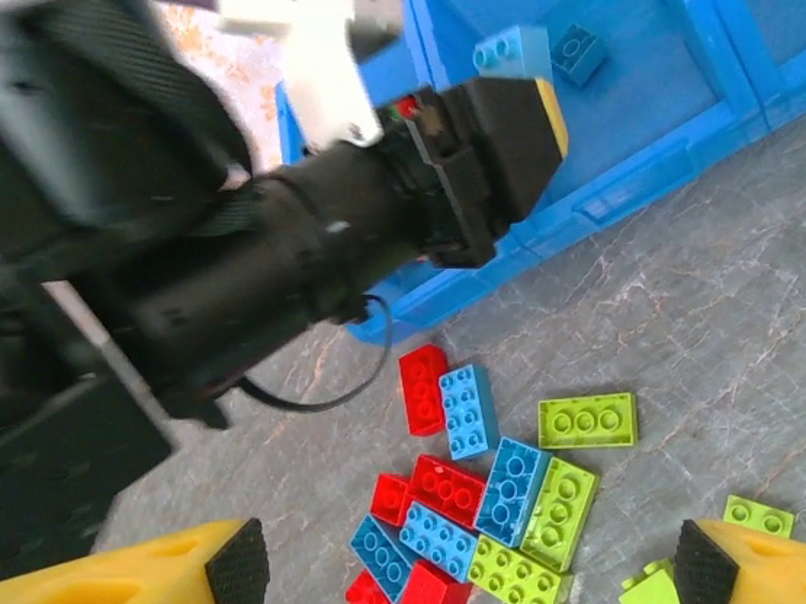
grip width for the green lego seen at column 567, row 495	3.5 cm
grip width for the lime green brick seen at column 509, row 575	3.2 cm
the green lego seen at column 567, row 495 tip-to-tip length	6.3 cm
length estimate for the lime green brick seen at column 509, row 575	6.5 cm
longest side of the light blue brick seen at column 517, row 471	6.2 cm
